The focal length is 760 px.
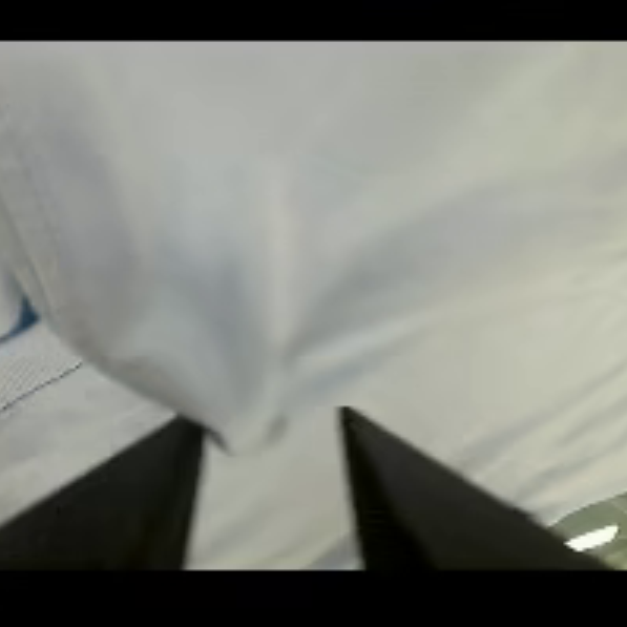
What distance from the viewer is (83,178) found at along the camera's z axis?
0.594 feet

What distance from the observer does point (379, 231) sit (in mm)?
238

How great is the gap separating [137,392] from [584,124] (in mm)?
170

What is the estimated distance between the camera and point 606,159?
0.27 m

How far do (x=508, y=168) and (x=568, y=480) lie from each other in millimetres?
224

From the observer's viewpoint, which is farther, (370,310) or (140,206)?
(370,310)

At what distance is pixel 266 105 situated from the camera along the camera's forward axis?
19.4 cm

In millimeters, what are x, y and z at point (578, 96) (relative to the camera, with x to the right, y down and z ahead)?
(85, -70, 247)

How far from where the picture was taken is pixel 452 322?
0.28 metres

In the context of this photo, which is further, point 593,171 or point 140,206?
point 593,171

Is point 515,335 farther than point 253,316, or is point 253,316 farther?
point 515,335

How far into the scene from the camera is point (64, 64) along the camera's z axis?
0.538 ft

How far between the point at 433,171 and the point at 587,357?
15.4 cm

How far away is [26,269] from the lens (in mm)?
187

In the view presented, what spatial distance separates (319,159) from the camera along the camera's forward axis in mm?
211

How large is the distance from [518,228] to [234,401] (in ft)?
0.38

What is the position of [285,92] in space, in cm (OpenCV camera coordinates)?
(-0.7, -5.7, 19.5)

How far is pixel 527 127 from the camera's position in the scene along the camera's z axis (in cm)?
24.4

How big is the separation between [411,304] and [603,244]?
0.09 m

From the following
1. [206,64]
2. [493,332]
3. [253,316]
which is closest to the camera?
[206,64]

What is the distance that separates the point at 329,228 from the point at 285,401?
0.221ft

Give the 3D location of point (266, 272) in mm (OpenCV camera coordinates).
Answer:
(-14, -12, 224)

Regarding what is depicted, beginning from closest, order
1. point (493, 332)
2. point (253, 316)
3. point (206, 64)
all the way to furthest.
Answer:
1. point (206, 64)
2. point (253, 316)
3. point (493, 332)
